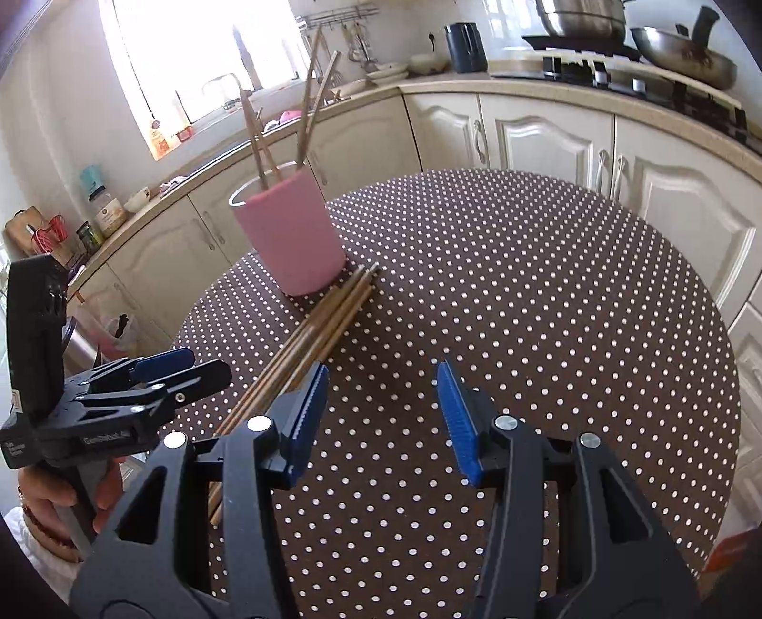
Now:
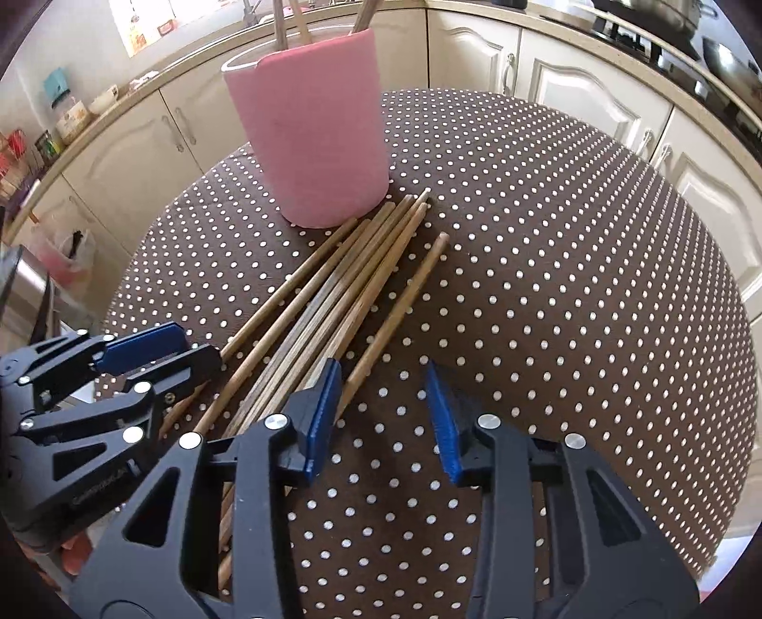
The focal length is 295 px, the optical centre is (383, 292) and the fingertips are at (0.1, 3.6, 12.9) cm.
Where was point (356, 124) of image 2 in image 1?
[313, 229]
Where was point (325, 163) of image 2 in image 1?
[294, 253]
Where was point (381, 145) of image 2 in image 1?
[335, 239]
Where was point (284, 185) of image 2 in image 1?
[277, 270]
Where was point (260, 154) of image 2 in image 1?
[258, 251]
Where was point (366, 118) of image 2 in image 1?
[319, 225]
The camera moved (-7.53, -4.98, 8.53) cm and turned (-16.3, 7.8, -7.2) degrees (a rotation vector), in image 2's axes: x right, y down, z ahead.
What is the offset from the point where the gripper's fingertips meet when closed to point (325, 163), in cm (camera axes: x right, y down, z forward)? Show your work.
Match in image 1: (294, 253)
Lens distortion: small
Without the rotation = (294, 253) rotated by (16.3, -7.8, 7.2) degrees = (249, 141)
Parallax in x = 249 - 325 = -76 px
Pixels from centre = 249 - 383 = -134 px
Depth = (focal length * move right - pixels from centre * move ahead) / parallax = (295 * (-7.53) - (-134) * 8.53) / (-76) = (-2221.35 - (-1143.02)) / (-76) = -1078.33 / (-76) = 14.2 cm
Right of the camera ~ -3.0 cm
Down from the camera ~ -6.8 cm
Offset = (right, down, depth) - fingertips = (-3.0, -6.8, 14.2) - (0.1, 3.6, 12.9) = (-3.1, -10.4, 1.3) cm
Between the fingers? no
